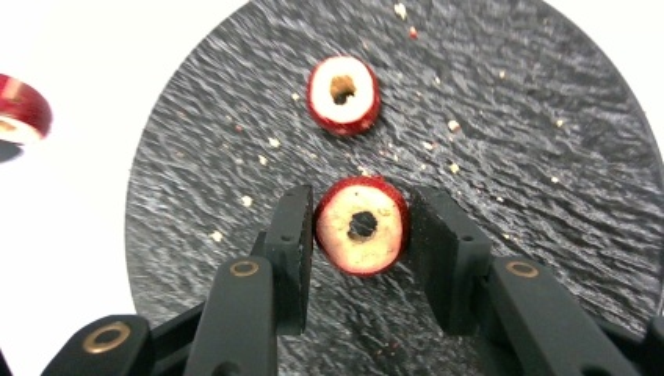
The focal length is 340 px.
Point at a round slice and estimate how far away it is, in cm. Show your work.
Pixel: (342, 90)
Opposite edges: (343, 57), (343, 135)
Size in pixels = 135 - 57 = 78 px
Actual size ~ 3.0 cm
Distance = focal length * actual size / size in pixels = 340 * 3.0 / 78 = 13.1 cm
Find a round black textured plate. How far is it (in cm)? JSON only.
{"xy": [501, 69], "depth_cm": 12.8}
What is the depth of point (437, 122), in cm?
13.7
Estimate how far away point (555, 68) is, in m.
0.121
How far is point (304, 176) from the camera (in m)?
0.152
